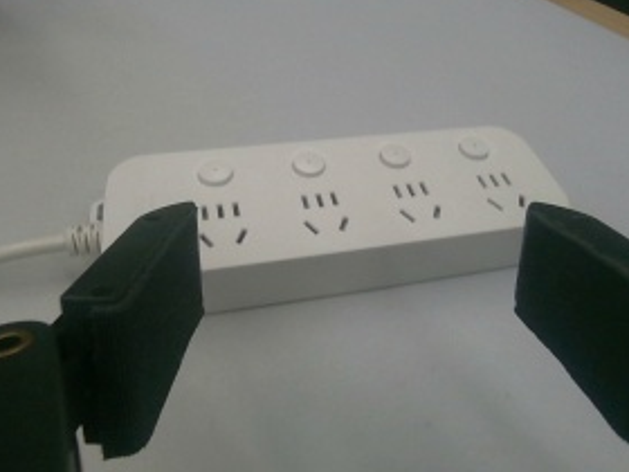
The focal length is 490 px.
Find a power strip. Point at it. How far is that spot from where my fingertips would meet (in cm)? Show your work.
Where the fingertips would meet: pixel (343, 230), depth ≈ 11.2 cm
Power strip: pixel (335, 216), depth ≈ 20.5 cm
Ahead = object depth - fingertip depth = 20.5 - 11.2 = 9.3 cm
Right of the fingertips ≈ 0.4 cm
Down from the fingertips ≈ 0.0 cm
Straight-line distance = sqrt(ahead^2 + right^2 + down^2) = sqrt(9.3^2 + 0.4^2 + 0.0^2) = 9.3 cm
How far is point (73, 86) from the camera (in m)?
0.30
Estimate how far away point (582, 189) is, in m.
0.28
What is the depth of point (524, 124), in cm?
32.0
